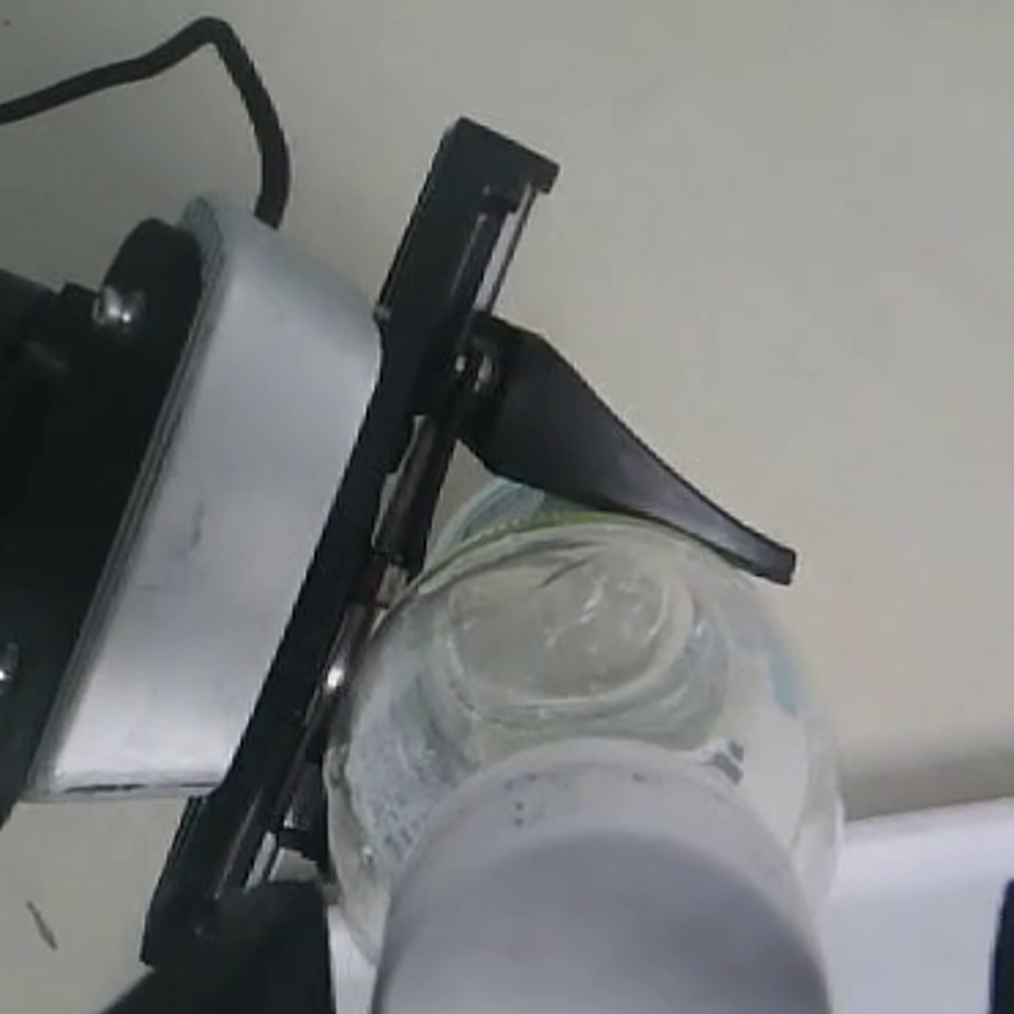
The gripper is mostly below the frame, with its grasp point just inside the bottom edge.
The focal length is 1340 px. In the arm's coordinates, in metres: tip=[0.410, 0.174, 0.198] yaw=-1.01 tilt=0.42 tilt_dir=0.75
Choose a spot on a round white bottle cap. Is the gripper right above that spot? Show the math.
Round white bottle cap: pixel (605, 1009)
Spot straight below the gripper: (669, 984)
Error right in the picture ≈ -0.004 m
Error up in the picture ≈ 0.000 m
Picture right, in the arm's axes = (cos(yaw), sin(yaw)) = (cos(-1.01), sin(-1.01)) = (0.532, -0.847)
Picture up, in the arm's axes = (-sin(yaw), cos(yaw)) = (0.847, 0.532)
Move = error right × picture right + error up × picture up = -0.004 × (0.532, -0.847) + 0.000 × (0.847, 0.532) = (-0.002, 0.003) m
Target = tip + move = (0.410, 0.174) + (-0.002, 0.003) = (0.408, 0.177) m
Distance to move = √((-0.002)² + 0.003²) = 0.004 m
Lined up (within 0.02 m)? 0.004 < 0.02, so yes
